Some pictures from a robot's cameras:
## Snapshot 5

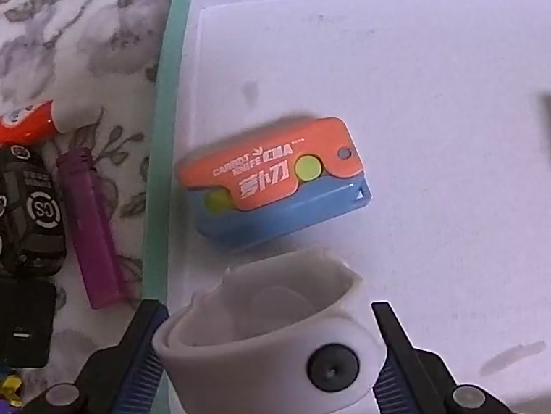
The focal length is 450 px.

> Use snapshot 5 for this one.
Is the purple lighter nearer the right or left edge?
left
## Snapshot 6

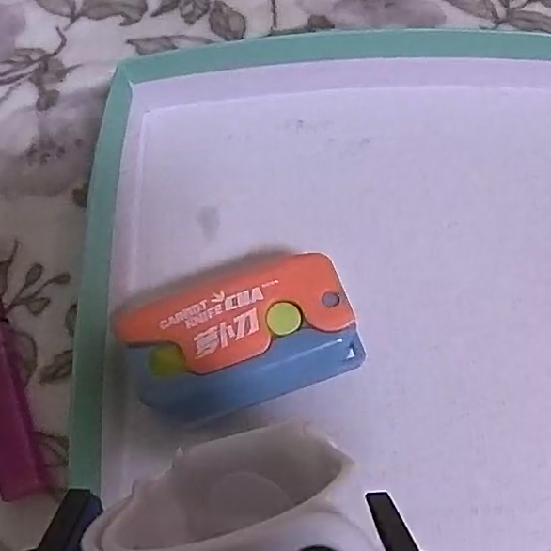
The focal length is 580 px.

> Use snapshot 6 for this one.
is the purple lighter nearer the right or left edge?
left
